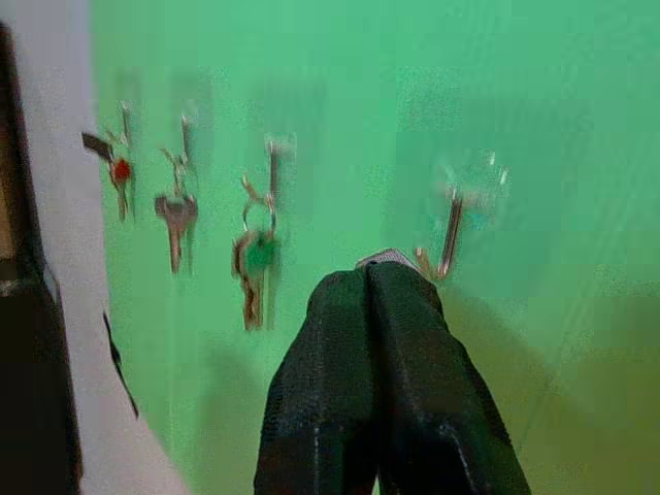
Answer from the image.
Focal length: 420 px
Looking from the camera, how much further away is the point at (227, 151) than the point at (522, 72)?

10.4 cm

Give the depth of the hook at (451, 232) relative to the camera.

11.8 cm

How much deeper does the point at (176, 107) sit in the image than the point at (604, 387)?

14.2 cm

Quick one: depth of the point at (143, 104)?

27.3 cm

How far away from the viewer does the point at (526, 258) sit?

10.5 cm

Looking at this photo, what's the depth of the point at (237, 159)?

19.7 cm

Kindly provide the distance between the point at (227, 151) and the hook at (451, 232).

12.7 cm

